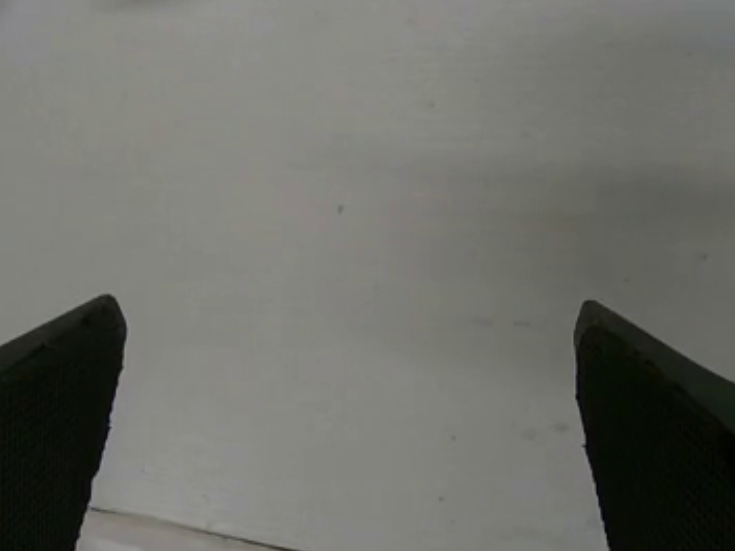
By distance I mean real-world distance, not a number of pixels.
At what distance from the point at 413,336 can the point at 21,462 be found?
0.801 ft

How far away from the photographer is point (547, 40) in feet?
0.877

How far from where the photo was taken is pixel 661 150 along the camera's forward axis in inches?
10.77

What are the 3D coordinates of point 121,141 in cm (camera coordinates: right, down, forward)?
(-10.5, -5.7, 34.4)

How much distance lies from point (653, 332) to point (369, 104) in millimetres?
138

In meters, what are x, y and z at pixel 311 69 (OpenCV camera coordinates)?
(-0.021, -0.077, 0.299)

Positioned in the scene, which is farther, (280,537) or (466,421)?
(280,537)

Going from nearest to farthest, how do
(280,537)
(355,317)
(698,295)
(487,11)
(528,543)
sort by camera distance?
(487,11), (698,295), (355,317), (528,543), (280,537)

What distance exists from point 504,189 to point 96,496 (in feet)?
1.018

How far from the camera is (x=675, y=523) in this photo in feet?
0.319

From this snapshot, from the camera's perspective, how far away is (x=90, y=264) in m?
0.384

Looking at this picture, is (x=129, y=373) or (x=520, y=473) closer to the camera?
(x=520, y=473)

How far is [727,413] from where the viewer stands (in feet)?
0.303

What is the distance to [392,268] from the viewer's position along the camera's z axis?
332mm

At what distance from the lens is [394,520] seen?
404 millimetres

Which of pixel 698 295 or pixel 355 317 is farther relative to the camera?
pixel 355 317

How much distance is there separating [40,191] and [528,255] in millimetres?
223

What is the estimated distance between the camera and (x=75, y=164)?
35.8 cm

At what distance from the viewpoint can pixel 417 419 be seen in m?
0.368

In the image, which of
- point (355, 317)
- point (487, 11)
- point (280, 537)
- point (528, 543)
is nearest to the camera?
point (487, 11)

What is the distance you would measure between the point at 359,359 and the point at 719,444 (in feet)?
0.918

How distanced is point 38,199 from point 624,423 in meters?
0.324

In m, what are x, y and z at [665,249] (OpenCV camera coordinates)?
(0.108, -0.010, 0.291)
